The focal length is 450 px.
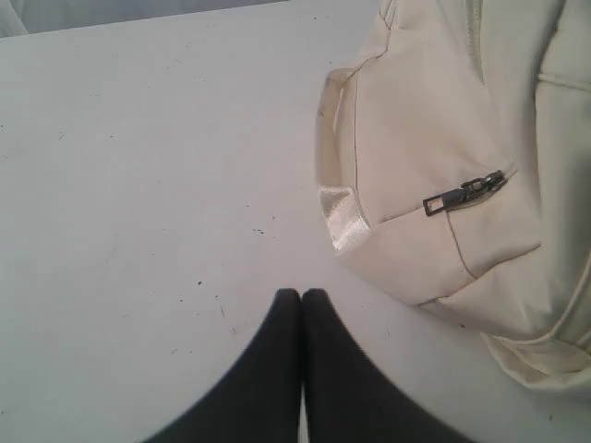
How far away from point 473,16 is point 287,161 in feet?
0.761

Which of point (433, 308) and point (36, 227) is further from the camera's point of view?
point (36, 227)

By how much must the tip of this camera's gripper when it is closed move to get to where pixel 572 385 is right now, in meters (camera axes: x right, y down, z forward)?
(0.107, 0.040, 0.059)

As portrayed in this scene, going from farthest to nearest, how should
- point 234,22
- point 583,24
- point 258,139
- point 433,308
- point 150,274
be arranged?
point 234,22 → point 258,139 → point 150,274 → point 433,308 → point 583,24

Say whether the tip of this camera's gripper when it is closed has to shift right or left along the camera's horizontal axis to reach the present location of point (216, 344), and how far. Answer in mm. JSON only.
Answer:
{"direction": "left", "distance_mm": 48}

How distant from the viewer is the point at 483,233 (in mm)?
220

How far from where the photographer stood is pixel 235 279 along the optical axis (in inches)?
12.07

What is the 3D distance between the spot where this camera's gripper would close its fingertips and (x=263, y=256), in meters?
0.201

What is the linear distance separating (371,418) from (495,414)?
0.200 m

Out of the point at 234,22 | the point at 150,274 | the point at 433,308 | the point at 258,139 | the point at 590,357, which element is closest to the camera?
the point at 590,357

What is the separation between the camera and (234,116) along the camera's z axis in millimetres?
458

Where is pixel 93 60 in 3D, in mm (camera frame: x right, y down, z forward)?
(-252, -176, 576)

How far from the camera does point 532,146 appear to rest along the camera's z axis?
6.62 inches

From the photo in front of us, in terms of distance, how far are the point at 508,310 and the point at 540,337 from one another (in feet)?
0.054

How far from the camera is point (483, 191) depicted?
0.238m

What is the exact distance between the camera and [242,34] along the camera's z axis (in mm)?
593

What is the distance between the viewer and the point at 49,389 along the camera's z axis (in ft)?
0.859

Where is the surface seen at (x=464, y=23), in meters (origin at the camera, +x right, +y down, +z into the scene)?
(0.068, -0.071, 0.183)

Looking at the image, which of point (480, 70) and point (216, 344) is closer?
point (480, 70)

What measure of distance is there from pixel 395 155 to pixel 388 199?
35mm

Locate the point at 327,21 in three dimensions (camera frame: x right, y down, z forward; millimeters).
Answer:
(43, -233, 595)

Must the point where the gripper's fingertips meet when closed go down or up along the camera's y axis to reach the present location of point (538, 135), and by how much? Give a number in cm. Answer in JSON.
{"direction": "up", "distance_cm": 5.5}

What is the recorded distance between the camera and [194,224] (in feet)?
1.148

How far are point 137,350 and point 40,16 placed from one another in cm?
62.9

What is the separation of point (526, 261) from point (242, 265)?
0.599 ft

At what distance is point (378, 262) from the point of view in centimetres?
27.4
